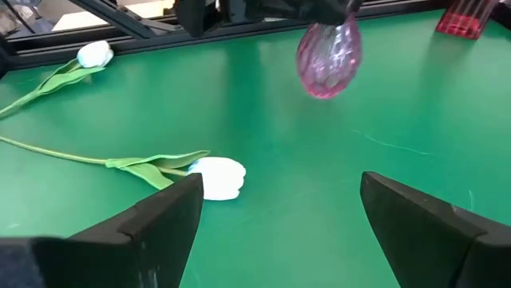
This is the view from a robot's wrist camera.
- If your eyes travel down the frame, which of the white flower located at (222, 171) or the pink vase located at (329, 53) is the final one they meet?
- the white flower
- Sweeping right in the camera image, does the gripper travel away from or toward the pink vase?
- toward
- Would a gripper moving from the white flower located at (222, 171) to the pink vase need to go rightward in the frame?
- yes
